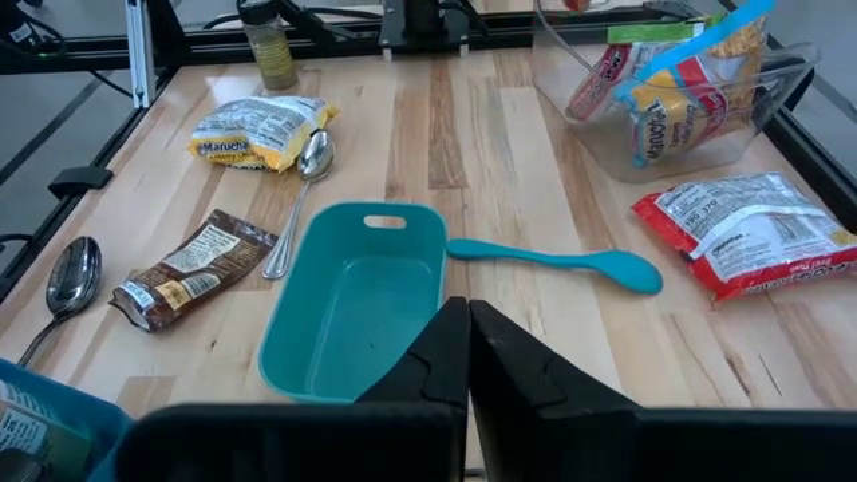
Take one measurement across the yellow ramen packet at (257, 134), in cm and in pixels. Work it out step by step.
Real size ≈ 12.8 cm
Opposite edges: (192, 134), (311, 134)
Size in pixels = 311 − 192 = 119 px
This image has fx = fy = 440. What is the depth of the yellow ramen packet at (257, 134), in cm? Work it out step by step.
Depth = focal length × real size / size in pixels = 440 × 12.8 / 119 = 47.3 cm
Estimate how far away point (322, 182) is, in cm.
44.8
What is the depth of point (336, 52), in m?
0.62
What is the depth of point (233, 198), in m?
0.44
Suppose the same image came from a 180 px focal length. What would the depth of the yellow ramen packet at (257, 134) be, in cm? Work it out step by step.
Depth = focal length × real size / size in pixels = 180 × 12.8 / 119 = 19.4 cm
